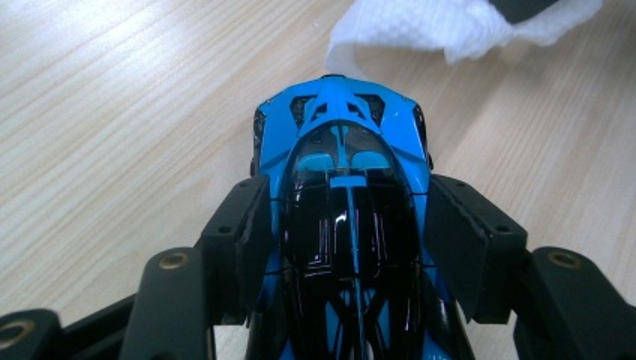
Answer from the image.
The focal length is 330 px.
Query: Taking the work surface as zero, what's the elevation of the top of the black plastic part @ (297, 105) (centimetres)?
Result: 2 centimetres
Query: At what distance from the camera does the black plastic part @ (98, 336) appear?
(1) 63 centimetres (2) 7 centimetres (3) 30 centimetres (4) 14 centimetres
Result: (2) 7 centimetres
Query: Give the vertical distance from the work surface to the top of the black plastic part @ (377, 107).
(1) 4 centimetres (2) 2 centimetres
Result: (2) 2 centimetres
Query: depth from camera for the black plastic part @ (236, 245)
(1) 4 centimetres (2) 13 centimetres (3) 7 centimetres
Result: (3) 7 centimetres
